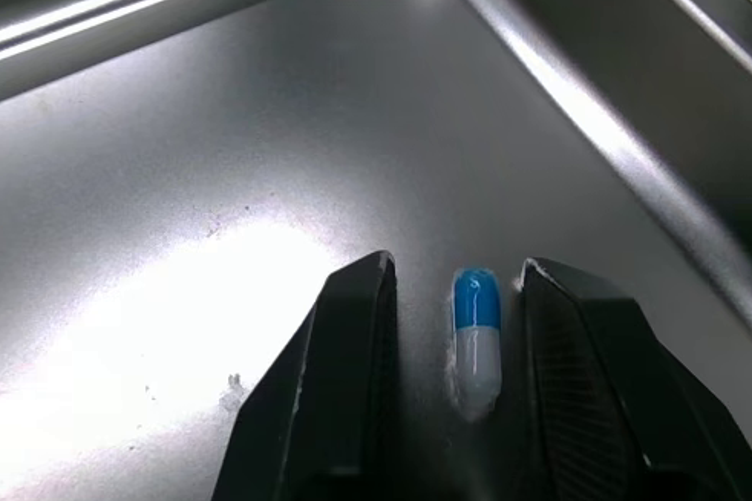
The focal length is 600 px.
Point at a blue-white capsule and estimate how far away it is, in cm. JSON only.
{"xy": [477, 313], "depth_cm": 9.9}
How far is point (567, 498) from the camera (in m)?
0.076
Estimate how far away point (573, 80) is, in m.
0.125
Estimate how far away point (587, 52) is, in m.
0.120
